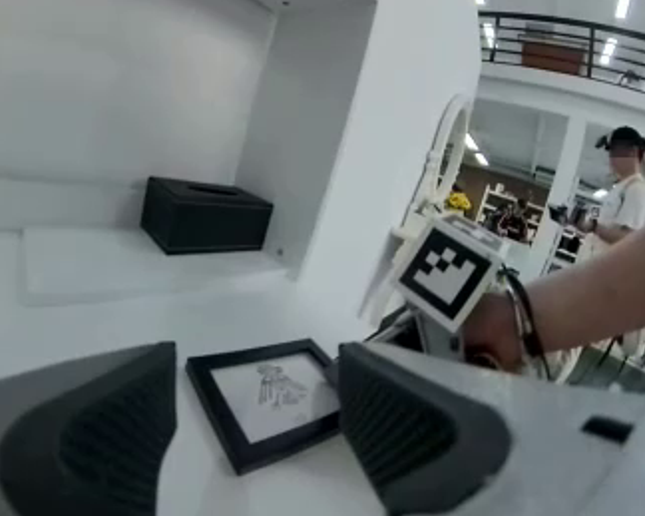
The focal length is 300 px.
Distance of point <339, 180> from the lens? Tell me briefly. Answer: From the lens, point <339, 180> is about 0.500 m away.
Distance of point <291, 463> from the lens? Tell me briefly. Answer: From the lens, point <291, 463> is about 0.223 m away.
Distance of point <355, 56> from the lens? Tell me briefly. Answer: From the lens, point <355, 56> is about 0.424 m away.
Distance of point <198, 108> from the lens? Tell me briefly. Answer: From the lens, point <198, 108> is about 0.472 m away.
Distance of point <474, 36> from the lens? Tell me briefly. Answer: From the lens, point <474, 36> is about 1.572 m away.
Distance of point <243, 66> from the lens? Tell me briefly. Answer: From the lens, point <243, 66> is about 0.503 m away.
